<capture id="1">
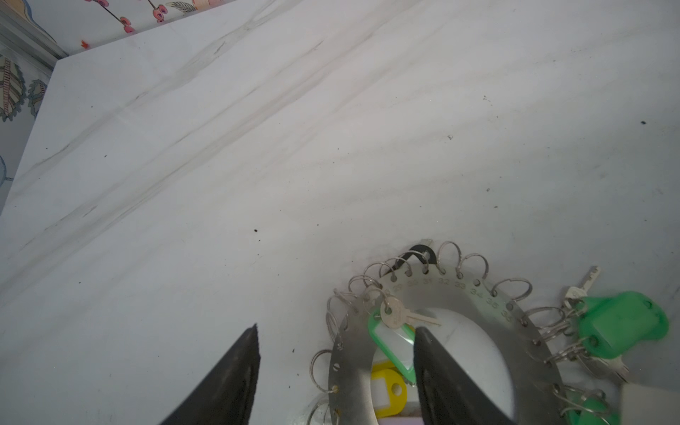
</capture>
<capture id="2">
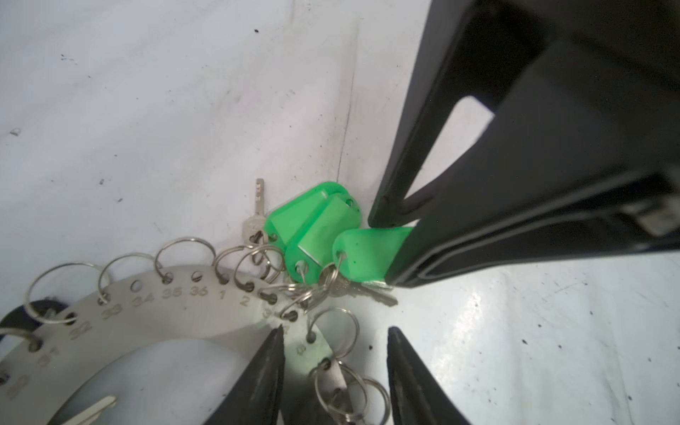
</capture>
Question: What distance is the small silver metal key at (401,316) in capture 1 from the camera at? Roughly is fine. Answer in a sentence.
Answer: The distance between the lens and the small silver metal key at (401,316) in capture 1 is 17 cm.

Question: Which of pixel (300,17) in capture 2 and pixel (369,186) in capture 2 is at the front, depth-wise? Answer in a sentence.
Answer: Depth-wise, of pixel (300,17) in capture 2 and pixel (369,186) in capture 2, the nearer is pixel (369,186) in capture 2.

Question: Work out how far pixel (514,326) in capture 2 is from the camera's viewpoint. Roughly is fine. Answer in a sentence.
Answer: The z-distance from the camera to pixel (514,326) in capture 2 is 12 cm.

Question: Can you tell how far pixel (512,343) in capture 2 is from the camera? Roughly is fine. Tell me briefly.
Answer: The depth of pixel (512,343) in capture 2 is 12 cm.

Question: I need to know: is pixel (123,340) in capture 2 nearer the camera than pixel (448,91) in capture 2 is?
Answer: no

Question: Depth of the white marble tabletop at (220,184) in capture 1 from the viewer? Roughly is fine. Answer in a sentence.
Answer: From the lens, the white marble tabletop at (220,184) in capture 1 is about 23 cm away.

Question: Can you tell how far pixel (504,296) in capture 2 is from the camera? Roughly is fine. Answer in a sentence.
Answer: From where the picture was taken, pixel (504,296) in capture 2 is about 12 cm away.

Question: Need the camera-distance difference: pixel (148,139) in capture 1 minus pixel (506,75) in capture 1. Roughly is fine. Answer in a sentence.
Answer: Pixel (148,139) in capture 1 is farther from the camera than pixel (506,75) in capture 1 by 5 cm.

